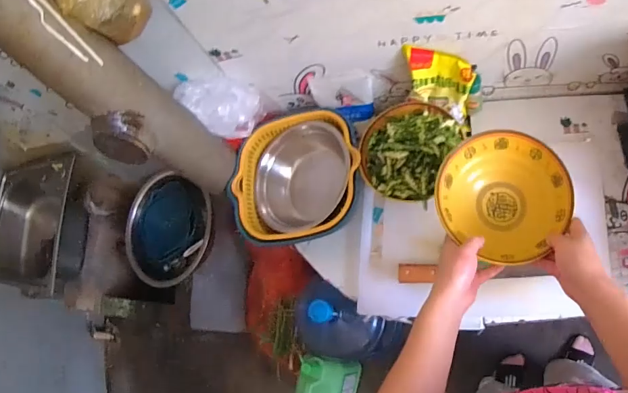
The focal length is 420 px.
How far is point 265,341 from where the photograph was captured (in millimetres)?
1352

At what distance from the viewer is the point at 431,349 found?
1.366 feet

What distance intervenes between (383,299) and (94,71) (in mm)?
568

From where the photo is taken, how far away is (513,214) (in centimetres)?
54.2

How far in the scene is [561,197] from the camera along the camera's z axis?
0.481 m

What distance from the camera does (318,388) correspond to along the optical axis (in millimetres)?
1109

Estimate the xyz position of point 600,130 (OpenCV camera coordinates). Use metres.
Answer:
(0.537, -0.129, 0.651)

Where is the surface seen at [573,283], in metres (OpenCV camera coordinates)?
(0.279, 0.100, 0.386)

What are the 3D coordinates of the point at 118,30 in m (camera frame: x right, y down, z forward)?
(-0.276, -0.208, 0.483)

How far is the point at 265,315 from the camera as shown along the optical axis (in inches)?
53.31

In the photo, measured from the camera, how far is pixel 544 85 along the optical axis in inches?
26.83

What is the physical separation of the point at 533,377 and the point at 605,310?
2.796ft

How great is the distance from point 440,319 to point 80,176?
1238 mm

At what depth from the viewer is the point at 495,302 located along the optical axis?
2.182 feet

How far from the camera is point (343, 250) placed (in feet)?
2.588
